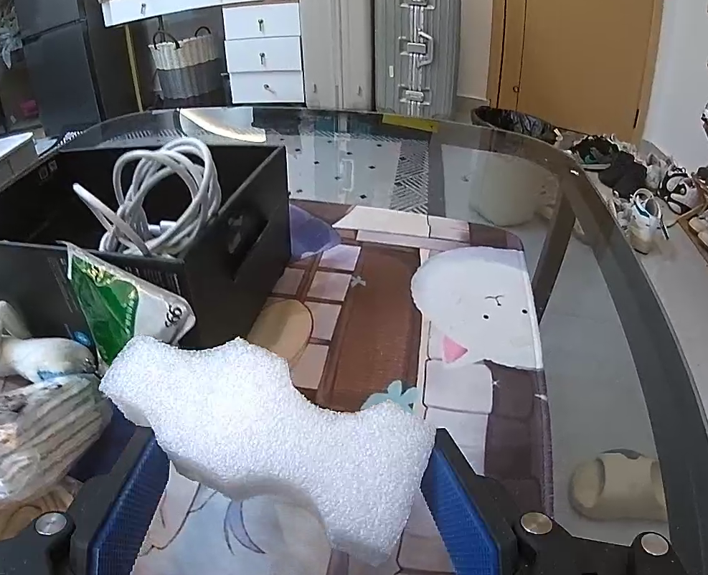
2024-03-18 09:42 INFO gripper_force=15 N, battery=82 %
Q: distance between the black box @ <142, 260> and pixel <223, 510> in millimetres? Digits only. Answer: 100
Range to the black box @ <142, 260> in millimetres? Digits only. Answer: 148
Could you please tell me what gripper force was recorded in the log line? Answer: The recorded gripper force was 15 N.
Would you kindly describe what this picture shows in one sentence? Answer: A gripper with blue pads holds an irregular piece of white foam above a glass table with a patterned mat, an open black box holding a coiled cable, and shoes on the floor beyond.
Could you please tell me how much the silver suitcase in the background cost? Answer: Sorry, the photo can't tell.
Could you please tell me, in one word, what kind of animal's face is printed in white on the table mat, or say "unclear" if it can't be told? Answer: Unclear
